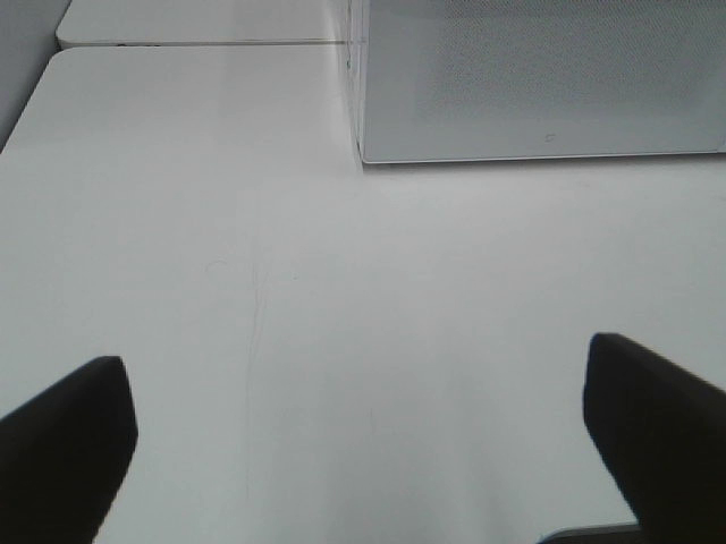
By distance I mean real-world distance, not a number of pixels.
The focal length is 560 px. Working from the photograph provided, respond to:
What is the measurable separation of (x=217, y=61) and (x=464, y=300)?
16.75 inches

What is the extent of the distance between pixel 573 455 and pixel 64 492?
33.5cm

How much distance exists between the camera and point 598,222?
49.4 cm

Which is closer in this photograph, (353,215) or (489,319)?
(489,319)

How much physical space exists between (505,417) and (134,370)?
25.7 centimetres

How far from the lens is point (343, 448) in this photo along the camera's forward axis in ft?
1.177

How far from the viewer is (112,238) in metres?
0.475

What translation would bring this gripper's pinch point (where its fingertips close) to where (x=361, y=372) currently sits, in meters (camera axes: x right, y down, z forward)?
(0.000, 0.057, 0.274)

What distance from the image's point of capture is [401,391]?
0.386m

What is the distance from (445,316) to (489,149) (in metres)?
0.180

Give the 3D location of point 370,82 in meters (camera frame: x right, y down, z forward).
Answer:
(0.008, -0.136, 0.461)

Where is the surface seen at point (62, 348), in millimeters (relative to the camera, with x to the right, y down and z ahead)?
(-213, 73, 404)

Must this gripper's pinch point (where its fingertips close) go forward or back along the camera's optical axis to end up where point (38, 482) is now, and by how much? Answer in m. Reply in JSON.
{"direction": "back", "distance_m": 0.033}

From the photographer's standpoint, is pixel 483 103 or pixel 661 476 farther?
pixel 483 103

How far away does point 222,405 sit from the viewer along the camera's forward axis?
37.7 cm

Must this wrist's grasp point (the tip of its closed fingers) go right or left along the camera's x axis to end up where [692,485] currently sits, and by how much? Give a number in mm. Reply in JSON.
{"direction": "right", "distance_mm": 52}

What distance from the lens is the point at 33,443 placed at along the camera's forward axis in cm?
8.7

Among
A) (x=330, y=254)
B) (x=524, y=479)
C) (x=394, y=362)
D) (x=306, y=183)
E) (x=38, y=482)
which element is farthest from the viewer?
(x=306, y=183)

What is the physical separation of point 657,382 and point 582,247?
15.87 inches

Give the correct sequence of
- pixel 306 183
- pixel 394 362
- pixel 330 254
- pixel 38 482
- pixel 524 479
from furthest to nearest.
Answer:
pixel 306 183
pixel 330 254
pixel 394 362
pixel 524 479
pixel 38 482

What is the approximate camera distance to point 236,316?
1.394 ft

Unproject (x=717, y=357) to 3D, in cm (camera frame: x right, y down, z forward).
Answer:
(25.7, 8.0, 40.7)

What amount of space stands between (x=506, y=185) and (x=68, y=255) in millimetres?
387

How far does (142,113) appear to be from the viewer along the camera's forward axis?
1.942 ft

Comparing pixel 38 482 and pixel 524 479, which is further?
pixel 524 479

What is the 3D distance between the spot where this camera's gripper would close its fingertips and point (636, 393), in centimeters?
5.4

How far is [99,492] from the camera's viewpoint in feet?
0.347
